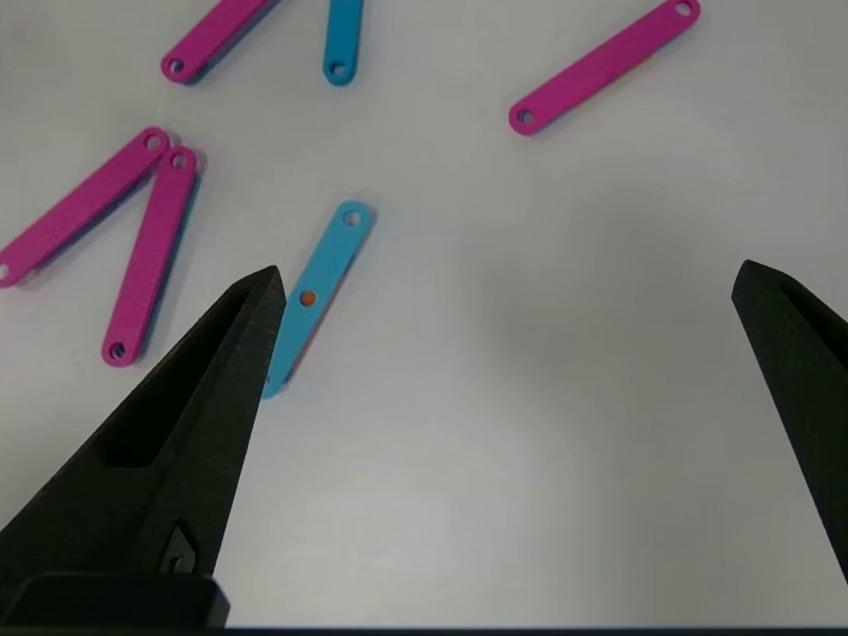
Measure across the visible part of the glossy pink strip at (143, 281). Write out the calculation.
True size ≈ 12.8 cm
Endpoints: (116, 366), (186, 148)
Apparent size = √((186 - 116)² + (366 - 148)²) = 229 px
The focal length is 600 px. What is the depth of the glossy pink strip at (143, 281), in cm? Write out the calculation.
Distance from the camera = focal length × true size / apparent size = 600 × 12.8 / 229 = 33.5 cm
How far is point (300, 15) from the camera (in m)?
0.37
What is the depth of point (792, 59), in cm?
34.8
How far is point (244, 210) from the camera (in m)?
0.35
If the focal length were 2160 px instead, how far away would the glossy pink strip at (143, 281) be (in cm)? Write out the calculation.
Distance from the camera = focal length × true size / apparent size = 2160 × 12.8 / 229 = 120.7 cm
